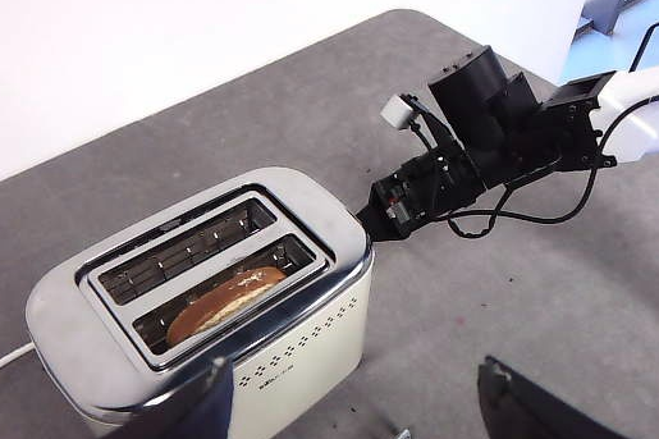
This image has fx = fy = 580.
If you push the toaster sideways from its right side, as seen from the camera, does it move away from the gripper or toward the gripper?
away from the gripper
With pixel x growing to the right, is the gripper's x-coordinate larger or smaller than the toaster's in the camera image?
larger
